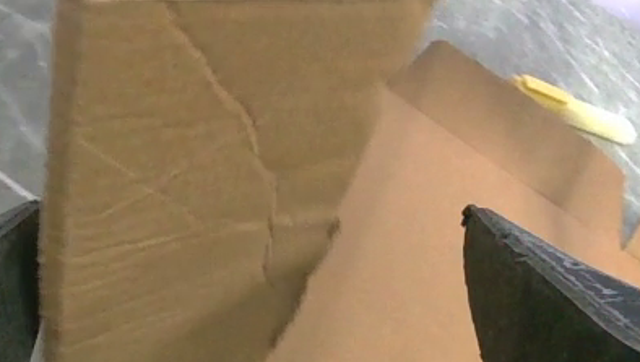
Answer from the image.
The point at (101,159) has a depth from the camera of 4.2 inches.
Of the point at (517,75) and the point at (137,145), the shallower in depth is the point at (137,145).
In the comparison between the point at (67,182) and the point at (601,181), the closer to the camera is the point at (67,182).
As the crow flies, the point at (101,159) to the point at (517,75) is 18.6 inches.
The Euclidean distance from the point at (67,182) to the point at (129,12) measures 1.2 inches.
Out of the point at (320,189) and the point at (129,12), the one further from the camera is the point at (320,189).
The distance of the point at (601,181) from the point at (320,189) is about 15.2 inches.
